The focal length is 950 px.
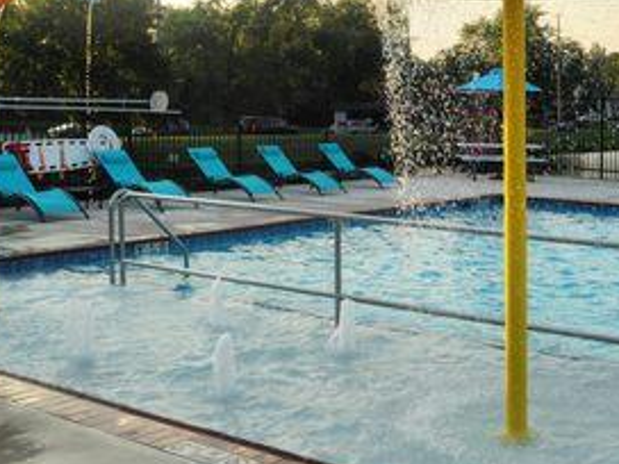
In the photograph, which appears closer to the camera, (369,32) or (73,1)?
(73,1)

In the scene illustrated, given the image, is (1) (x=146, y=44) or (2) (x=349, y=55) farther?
(2) (x=349, y=55)

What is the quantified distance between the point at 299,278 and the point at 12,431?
7.27 metres

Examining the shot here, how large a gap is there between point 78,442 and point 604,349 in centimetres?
533

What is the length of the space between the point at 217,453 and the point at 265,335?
3.66m

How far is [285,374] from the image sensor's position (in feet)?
24.8

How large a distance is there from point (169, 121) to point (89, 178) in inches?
1279

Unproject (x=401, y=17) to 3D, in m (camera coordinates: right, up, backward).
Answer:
(0.68, 1.57, -6.99)

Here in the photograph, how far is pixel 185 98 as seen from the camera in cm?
6332

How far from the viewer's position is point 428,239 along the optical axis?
54.4ft

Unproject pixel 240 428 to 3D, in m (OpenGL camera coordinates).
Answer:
(-0.46, -1.31, -6.35)

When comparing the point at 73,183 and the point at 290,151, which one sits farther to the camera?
the point at 290,151

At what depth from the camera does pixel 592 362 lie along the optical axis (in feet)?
24.9

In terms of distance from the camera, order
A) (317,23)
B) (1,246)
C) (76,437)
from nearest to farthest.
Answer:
1. (76,437)
2. (1,246)
3. (317,23)

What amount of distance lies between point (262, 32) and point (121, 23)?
21249 millimetres

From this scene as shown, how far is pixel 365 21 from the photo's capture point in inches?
2906

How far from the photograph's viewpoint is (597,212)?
18.5 m

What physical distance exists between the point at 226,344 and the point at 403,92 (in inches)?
2111

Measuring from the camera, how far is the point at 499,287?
12281 mm

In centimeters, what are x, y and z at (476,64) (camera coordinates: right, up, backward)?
(1104, 1102, -6273)

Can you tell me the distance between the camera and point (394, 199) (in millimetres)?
19795

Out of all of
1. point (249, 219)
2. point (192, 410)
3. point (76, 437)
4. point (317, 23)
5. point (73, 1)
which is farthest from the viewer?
point (317, 23)

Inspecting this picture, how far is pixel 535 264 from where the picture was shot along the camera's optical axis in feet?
44.6
